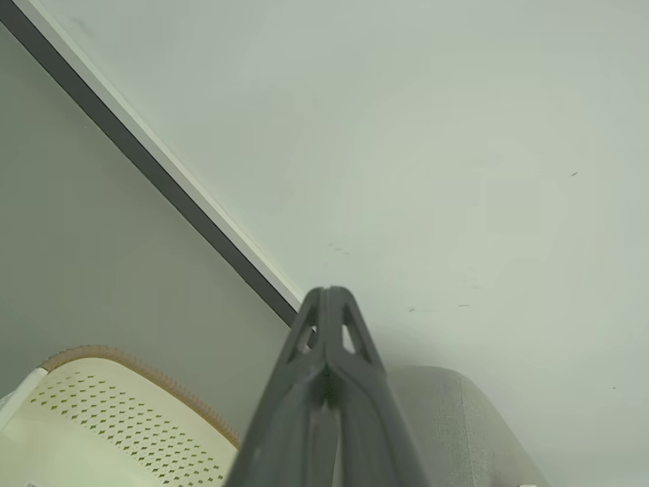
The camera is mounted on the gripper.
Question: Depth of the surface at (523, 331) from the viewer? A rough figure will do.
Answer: 79 centimetres

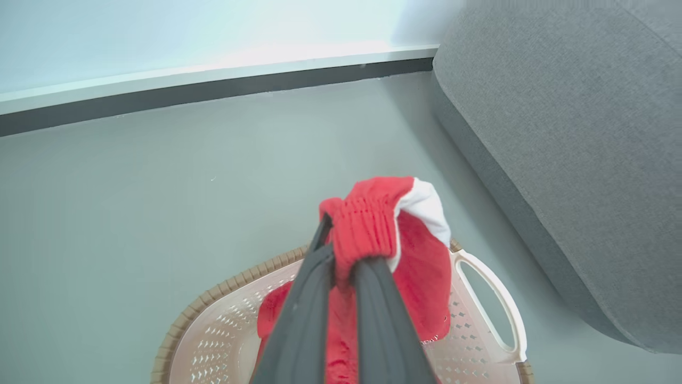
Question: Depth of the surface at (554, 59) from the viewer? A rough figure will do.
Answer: 30 centimetres

